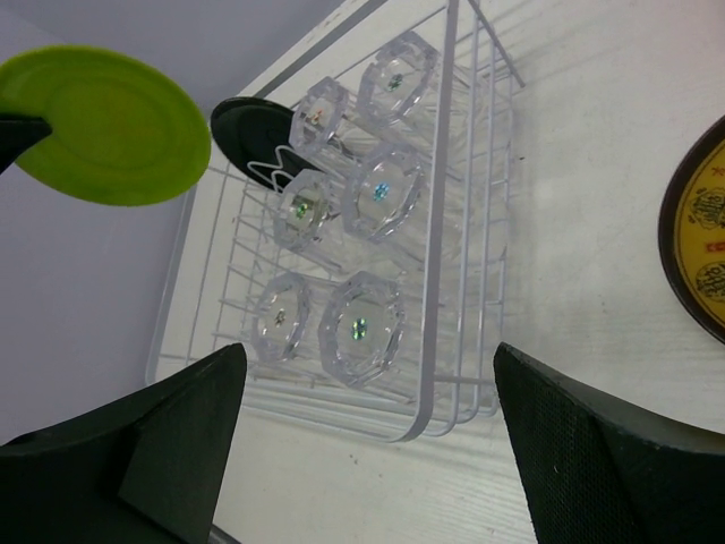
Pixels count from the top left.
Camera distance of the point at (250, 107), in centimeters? Approximately 40.9 cm.
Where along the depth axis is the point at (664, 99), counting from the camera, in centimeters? The point at (664, 99) sits about 26.1 cm away.
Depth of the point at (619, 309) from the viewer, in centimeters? About 25.3 cm.
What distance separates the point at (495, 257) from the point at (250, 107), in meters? About 0.262 m.
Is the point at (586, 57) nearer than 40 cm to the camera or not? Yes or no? Yes
